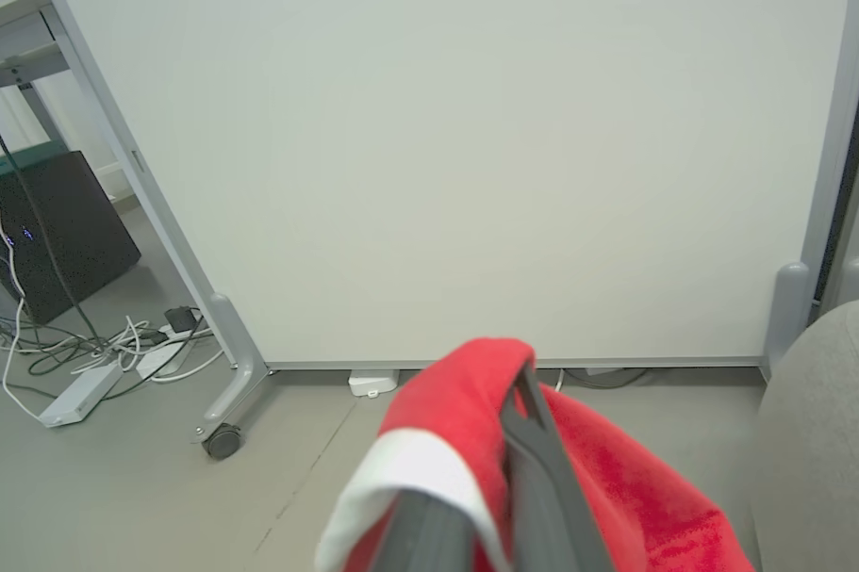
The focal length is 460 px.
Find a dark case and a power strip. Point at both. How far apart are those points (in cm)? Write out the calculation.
Dark case: pixel (59, 226), depth ≈ 163.8 cm
Power strip: pixel (78, 391), depth ≈ 106.5 cm
Difference across the image ≈ 82.3 cm
Depth difference = 163.8 − 106.5 = 57.3 cm
Total distance = √(difference across the image² + depth difference²) = √(82.3² + 57.3²) = 100.3 cm
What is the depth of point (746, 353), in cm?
71.4
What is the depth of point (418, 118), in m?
0.595
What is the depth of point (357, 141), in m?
0.627
